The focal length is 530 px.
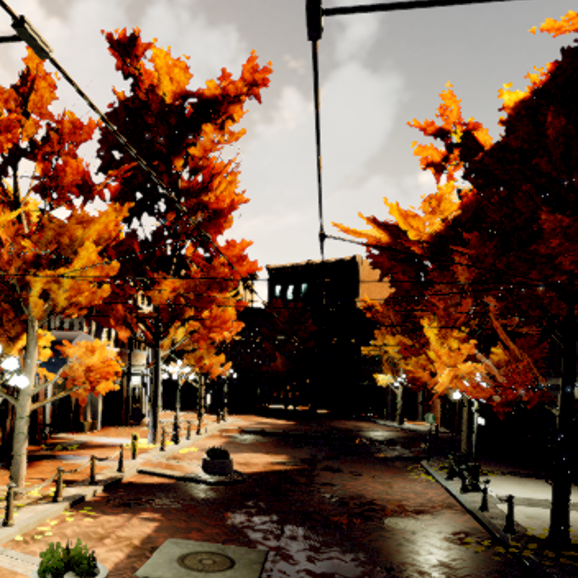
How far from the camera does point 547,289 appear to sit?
11.7m

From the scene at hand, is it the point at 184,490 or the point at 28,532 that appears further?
the point at 184,490

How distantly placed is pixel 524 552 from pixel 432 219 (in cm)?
1490

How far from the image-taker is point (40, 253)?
11.0 m

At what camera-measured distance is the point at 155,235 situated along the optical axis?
74.9 feet

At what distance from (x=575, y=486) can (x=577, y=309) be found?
8709mm

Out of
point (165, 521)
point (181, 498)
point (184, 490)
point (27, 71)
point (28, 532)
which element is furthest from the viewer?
point (184, 490)

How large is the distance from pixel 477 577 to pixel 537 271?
19.6 ft

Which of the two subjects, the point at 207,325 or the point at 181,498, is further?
the point at 207,325

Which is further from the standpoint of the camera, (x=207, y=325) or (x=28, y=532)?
(x=207, y=325)

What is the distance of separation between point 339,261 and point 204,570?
1722 inches

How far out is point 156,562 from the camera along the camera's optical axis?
8.63m

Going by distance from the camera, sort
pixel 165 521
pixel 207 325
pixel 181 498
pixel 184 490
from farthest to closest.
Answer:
pixel 207 325 → pixel 184 490 → pixel 181 498 → pixel 165 521

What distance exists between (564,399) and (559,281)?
8.67 ft

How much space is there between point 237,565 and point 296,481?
7947mm

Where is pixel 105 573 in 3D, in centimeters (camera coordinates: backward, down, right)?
(-644, 389, -250)

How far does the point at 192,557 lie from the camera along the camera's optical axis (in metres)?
9.05

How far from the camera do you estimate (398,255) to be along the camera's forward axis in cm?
2168

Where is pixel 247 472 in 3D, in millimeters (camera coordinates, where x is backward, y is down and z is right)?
(-17612, 6441, -1507)

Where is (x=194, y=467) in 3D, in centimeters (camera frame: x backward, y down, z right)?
(-1704, 613, -326)

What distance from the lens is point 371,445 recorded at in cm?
2694

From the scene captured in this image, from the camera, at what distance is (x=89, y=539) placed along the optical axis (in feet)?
31.2

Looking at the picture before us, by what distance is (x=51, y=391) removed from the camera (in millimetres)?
21470
